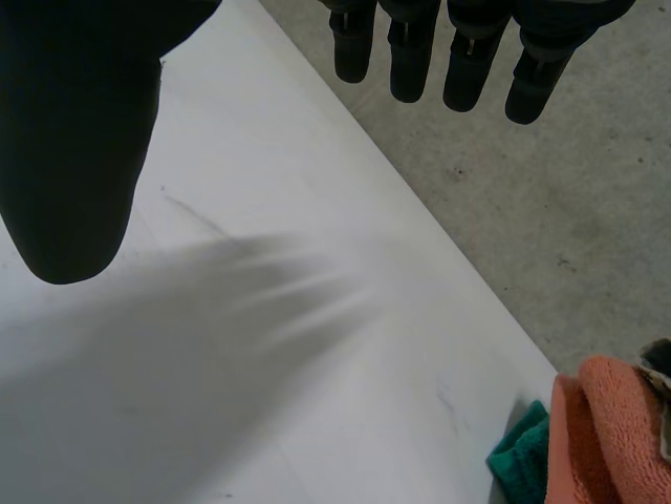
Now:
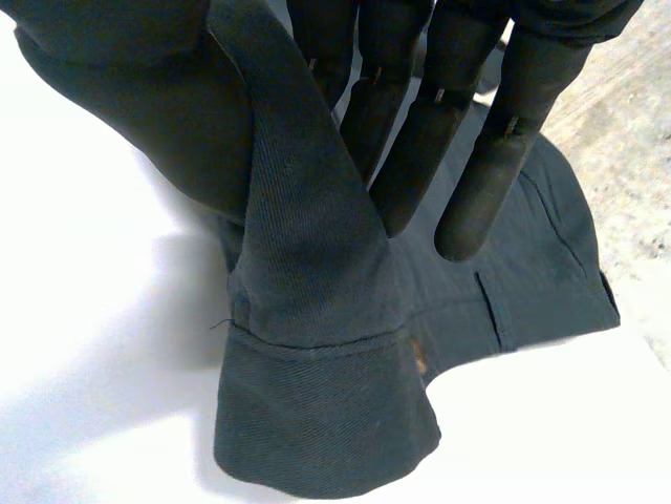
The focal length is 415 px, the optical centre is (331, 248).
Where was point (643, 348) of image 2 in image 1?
[458, 253]
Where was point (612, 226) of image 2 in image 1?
[426, 162]
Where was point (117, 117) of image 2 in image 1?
on the gripper
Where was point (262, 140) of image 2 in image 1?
out of view
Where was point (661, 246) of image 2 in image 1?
[460, 171]
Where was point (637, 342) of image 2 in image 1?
[454, 248]
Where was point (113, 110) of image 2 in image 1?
on the gripper
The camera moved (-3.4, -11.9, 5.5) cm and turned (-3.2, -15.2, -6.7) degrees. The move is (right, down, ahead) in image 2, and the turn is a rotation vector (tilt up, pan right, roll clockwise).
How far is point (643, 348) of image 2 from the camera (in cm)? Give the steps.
In image 1: (458, 253)
Lens distortion: small
Without the rotation = (458, 253) rotated by (3.2, 15.2, 6.7) degrees = (592, 253)
Parallax in y = 253 − 348 = -95 px
Pixels from centre = 253 − 248 = 5 px
Depth = (focal length × move down − pixels from centre × move ahead) / parallax = (415 × (-11.9) − 5 × 5.5) / (-95) = (-4938.5 − 27.5) / (-95) = -4966 / (-95) = 52.3 cm
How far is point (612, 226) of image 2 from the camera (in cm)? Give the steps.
In image 1: (426, 162)
Lens distortion: small
Without the rotation = (426, 162) rotated by (3.2, 15.2, 6.7) degrees = (567, 147)
Parallax in y = 147 − 226 = -79 px
Pixels from centre = 147 − 248 = -101 px
Depth = (focal length × move down − pixels from centre × move ahead) / parallax = (415 × (-11.9) − (-101) × 5.5) / (-79) = (-4938.5 − (-555.5)) / (-79) = -4383 / (-79) = 55.5 cm
